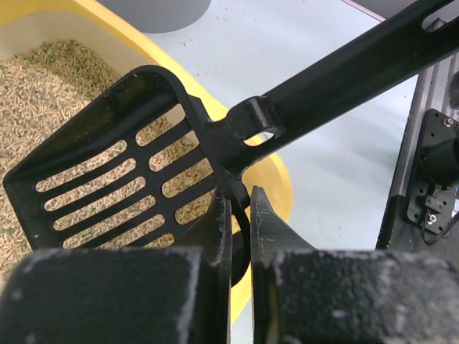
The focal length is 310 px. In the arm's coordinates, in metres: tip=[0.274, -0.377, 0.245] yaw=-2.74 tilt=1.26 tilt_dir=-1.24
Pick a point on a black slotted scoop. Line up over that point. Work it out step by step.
Black slotted scoop: pixel (391, 52)
Going straight down, the gripper lands at: (205, 243)
Error right in the image ~ 0.040 m
Error up in the image ~ 0.036 m
Image right, in the arm's axes = (cos(yaw), sin(yaw)) = (cos(-2.74), sin(-2.74)) = (-0.920, -0.391)
Image up, in the arm's axes = (-sin(yaw), cos(yaw)) = (0.391, -0.920)
Move = error right * image right + error up * image up = 0.040 * (-0.920, -0.391) + 0.036 * (0.391, -0.920) = (-0.023, -0.049) m
Target = tip + move = (0.274, -0.377) + (-0.023, -0.049) = (0.251, -0.426) m
Distance to move = sqrt((-0.023)**2 + (-0.049)**2) = 0.054 m
Already lined up (within 0.02 m)? 0.054 >= 0.02, so no
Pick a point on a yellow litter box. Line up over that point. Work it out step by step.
Yellow litter box: pixel (40, 8)
Going straight down, the gripper lands at: (205, 243)
Error right in the image ~ -0.184 m
Error up in the image ~ 0.217 m
Image right, in the arm's axes = (cos(yaw), sin(yaw)) = (cos(-2.74), sin(-2.74)) = (-0.920, -0.391)
Image up, in the arm's axes = (-sin(yaw), cos(yaw)) = (0.391, -0.920)
Move = error right * image right + error up * image up = -0.184 * (-0.920, -0.391) + 0.217 * (0.391, -0.920) = (0.254, -0.128) m
Target = tip + move = (0.274, -0.377) + (0.254, -0.128) = (0.528, -0.505) m
Distance to move = sqrt(0.254**2 + (-0.128)**2) = 0.284 m
Already lined up (within 0.02 m)? 0.284 >= 0.02, so no
